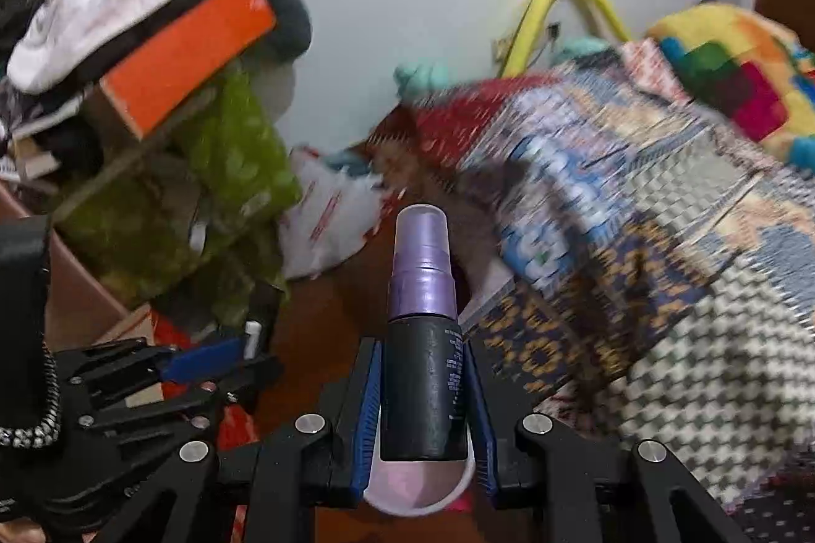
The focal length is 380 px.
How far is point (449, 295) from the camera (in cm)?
11.9
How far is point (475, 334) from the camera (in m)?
0.402
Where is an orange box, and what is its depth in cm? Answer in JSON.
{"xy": [148, 84], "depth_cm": 32.6}
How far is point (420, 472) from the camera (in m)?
0.622
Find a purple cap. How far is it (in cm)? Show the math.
Pixel: (422, 285)
Edge pixels: (393, 261), (449, 261)
Size in pixels = 449 - 393 = 56 px
True size ≈ 1.9 cm
Depth = focal length × true size / size in pixels = 380 × 1.9 / 56 = 12.9 cm
